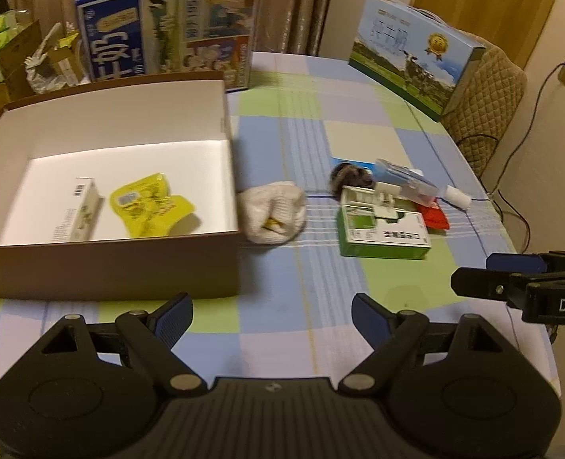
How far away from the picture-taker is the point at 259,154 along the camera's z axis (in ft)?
1.383

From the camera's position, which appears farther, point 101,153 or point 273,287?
point 101,153

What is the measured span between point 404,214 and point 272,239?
172 mm

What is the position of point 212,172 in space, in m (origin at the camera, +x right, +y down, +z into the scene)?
(-0.094, -0.076, 0.385)

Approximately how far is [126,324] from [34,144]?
44.5cm

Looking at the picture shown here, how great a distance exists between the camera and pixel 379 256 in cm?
34.7

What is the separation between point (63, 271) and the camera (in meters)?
0.200

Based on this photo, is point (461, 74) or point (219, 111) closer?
point (219, 111)

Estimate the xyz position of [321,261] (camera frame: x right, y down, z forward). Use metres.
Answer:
(0.044, 0.036, 0.336)

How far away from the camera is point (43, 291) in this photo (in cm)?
22.6

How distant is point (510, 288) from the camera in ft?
0.440

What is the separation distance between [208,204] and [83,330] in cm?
29.0

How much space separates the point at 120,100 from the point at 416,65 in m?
0.578

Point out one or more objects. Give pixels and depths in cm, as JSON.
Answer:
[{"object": "yellow pouch", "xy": [148, 204], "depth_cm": 31.4}, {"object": "brown box", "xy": [101, 267], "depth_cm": 20.5}, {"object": "white sock", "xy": [274, 211], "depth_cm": 31.6}, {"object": "quilted tan chair", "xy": [494, 105], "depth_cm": 70.9}]

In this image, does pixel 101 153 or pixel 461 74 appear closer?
pixel 101 153

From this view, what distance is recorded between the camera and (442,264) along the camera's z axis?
0.358m

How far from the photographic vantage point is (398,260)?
1.154 feet

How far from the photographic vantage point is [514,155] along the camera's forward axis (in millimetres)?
772
